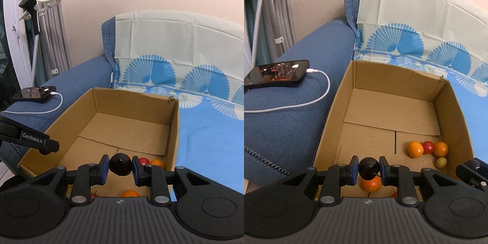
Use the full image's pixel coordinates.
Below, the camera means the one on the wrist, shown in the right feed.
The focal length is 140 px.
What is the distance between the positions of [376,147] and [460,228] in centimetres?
29.0

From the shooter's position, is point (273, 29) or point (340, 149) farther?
point (273, 29)

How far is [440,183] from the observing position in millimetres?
77

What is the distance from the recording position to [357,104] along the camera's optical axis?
0.387m

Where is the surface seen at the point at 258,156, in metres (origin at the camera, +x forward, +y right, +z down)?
(0.156, -0.159, 0.049)

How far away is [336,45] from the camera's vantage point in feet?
1.301

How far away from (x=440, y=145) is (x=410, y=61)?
46.2cm

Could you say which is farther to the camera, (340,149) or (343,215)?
(340,149)

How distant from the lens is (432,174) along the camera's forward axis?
0.085 meters

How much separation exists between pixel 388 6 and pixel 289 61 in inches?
19.48

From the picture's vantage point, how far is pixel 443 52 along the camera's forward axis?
0.546 meters

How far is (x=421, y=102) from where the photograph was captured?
16.42 inches

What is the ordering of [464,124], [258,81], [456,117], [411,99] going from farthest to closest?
[411,99] → [456,117] → [464,124] → [258,81]

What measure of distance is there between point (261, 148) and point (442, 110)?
1.423ft

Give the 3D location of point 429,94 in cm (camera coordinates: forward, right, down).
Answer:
(39.4, 19.4, -8.8)

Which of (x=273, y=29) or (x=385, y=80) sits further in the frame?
(x=273, y=29)

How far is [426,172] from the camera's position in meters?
0.087

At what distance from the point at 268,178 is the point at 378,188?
0.626 ft

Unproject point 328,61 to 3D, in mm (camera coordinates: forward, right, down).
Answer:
(333, -99, -158)

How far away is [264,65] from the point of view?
0.250 metres

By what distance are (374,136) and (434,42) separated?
21.47 inches

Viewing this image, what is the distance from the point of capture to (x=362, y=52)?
0.607 m

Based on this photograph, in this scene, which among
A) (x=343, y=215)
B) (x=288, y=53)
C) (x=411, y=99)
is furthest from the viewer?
(x=411, y=99)
